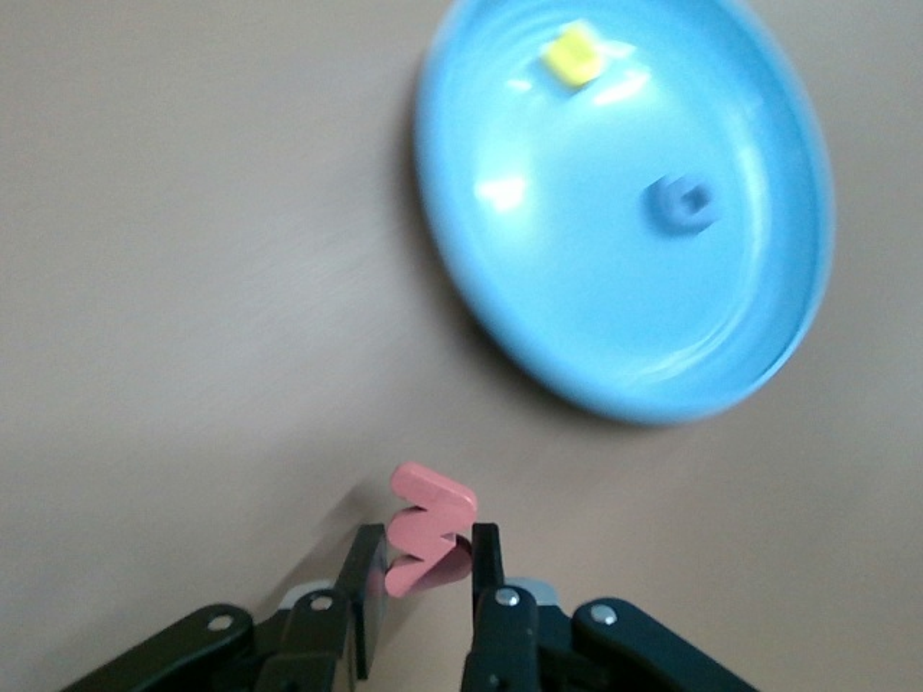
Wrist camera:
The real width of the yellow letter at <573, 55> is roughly 0.022 metres.
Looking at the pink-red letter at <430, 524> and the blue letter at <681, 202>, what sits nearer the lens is the pink-red letter.
